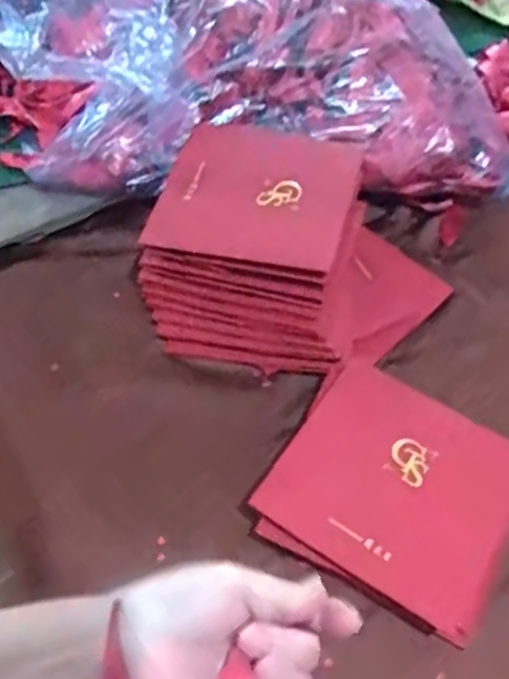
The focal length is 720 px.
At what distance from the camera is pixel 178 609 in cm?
34.4

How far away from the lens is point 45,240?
58.7cm

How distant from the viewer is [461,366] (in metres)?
0.58

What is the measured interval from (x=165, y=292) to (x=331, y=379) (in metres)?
0.14

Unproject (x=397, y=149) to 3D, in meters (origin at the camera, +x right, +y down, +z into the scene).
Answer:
(0.118, -0.157, 0.616)

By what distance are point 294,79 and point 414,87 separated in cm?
9.9

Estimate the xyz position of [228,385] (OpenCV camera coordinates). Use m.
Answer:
(-0.020, 0.035, 0.533)

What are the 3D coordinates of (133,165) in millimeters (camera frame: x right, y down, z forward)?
(-98, -140, 586)

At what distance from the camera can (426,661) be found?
43.6 centimetres

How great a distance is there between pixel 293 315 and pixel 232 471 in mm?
121

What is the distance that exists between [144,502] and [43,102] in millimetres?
374

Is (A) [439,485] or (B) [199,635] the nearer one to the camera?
(B) [199,635]

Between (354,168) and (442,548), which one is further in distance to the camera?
(354,168)

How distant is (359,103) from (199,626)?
0.44 metres

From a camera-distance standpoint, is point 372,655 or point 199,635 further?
point 372,655

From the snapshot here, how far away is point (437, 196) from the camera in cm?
64.0

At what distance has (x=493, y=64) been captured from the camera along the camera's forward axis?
2.466 feet

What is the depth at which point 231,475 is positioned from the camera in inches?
20.49

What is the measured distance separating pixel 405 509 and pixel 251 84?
0.39 metres

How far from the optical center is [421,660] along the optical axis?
436 mm

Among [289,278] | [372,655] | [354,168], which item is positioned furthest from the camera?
[354,168]

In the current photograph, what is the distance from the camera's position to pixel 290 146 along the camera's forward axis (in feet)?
1.94

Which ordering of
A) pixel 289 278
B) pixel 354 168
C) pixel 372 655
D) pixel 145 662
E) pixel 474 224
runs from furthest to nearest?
1. pixel 474 224
2. pixel 354 168
3. pixel 289 278
4. pixel 372 655
5. pixel 145 662
